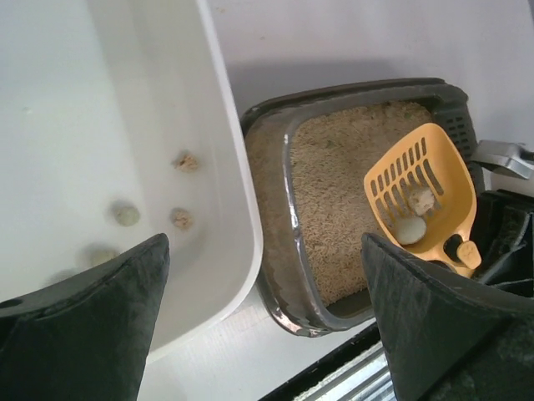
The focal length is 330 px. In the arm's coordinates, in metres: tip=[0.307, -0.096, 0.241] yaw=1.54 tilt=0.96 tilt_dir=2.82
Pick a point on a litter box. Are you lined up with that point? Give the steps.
Litter box: pixel (288, 288)
Going straight down, the gripper lands at: (192, 224)
Offset right in the picture ≈ 0.077 m
Offset up in the picture ≈ -0.060 m
Picture right, in the arm's axes = (cos(yaw), sin(yaw)) = (cos(1.54), sin(1.54)) = (0.031, 1.000)
Picture up, in the arm's axes = (-sin(yaw), cos(yaw)) = (-1.000, 0.031)
Move = offset right * picture right + offset up * picture up = 0.077 * (0.031, 1.000) + (-0.060) * (-1.000, 0.031) = (0.062, 0.075) m
New position = tip + move = (0.307, -0.096) + (0.062, 0.075) = (0.369, -0.021) m
Distance to move = sqrt(0.062^2 + 0.075^2) = 0.097 m
Lined up (within 0.02 m)? 0.097 >= 0.02, so no
